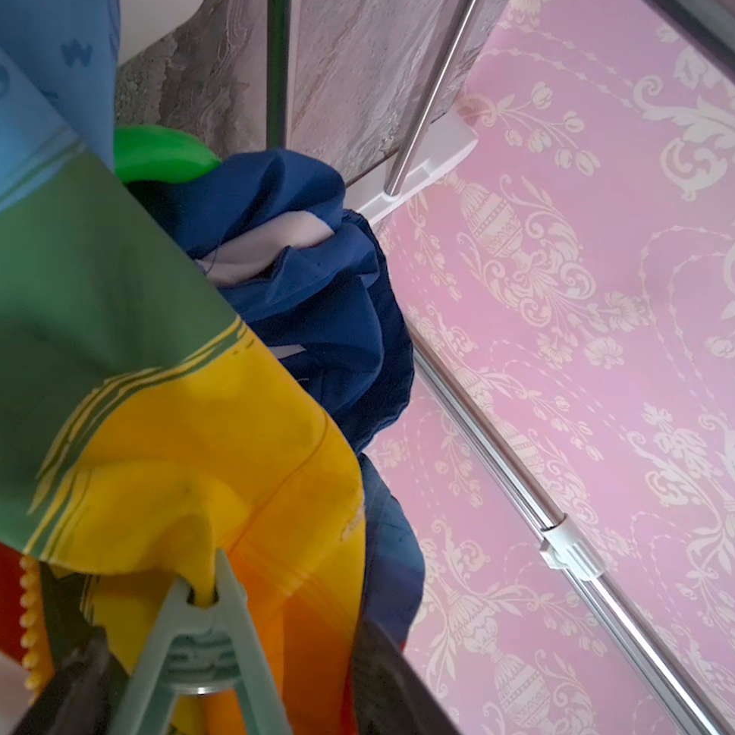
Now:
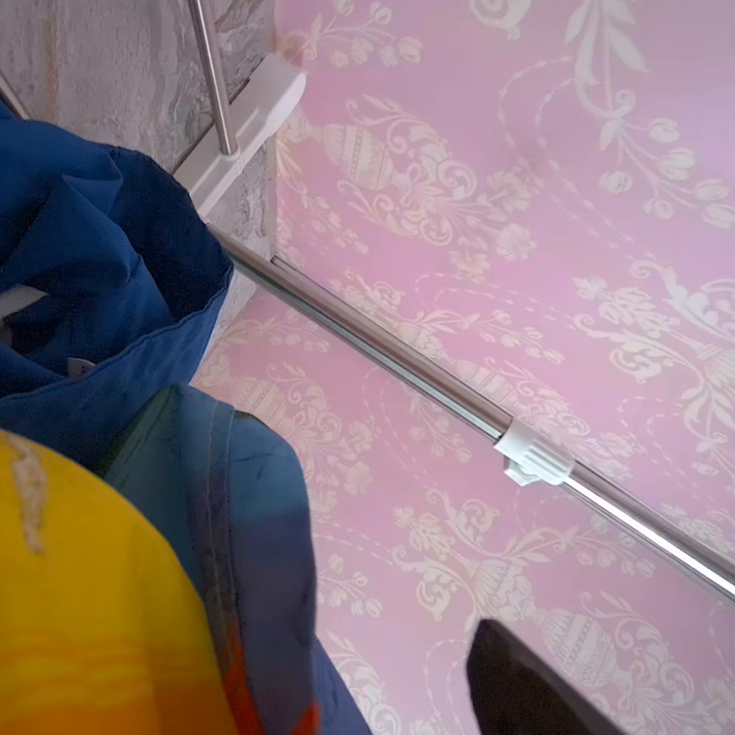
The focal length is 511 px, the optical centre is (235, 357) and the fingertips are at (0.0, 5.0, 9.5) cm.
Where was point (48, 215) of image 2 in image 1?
[336, 303]
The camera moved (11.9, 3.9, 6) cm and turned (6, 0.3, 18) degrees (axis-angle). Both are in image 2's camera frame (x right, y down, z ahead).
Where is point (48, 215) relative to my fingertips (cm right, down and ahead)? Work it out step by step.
In image 1: (336, 303)
Lens distortion: small
Without the rotation = (336, 303) rotated by (-6, -0.3, -18) degrees = (319, 328)
Shift in x = 319 - 48 = 271 px
Pixels from centre = 319 - 235 = 84 px
Depth = (focal length * move right - pixels from centre * move ahead) / shift = (511 * 11.9 - 84 * 6) / 271 = (6080.9 - 504) / 271 = 5576.9 / 271 = 20.6 cm
Right of the camera ~ -7.5 cm
Down from the camera ~ -5.4 cm
Offset = (right, down, depth) - fingertips = (-7.5, -5.4, 20.6) - (0.0, 5.0, 9.5) = (-7.5, -10.4, 11.1) cm
Would closing now pinch that exact spot? no
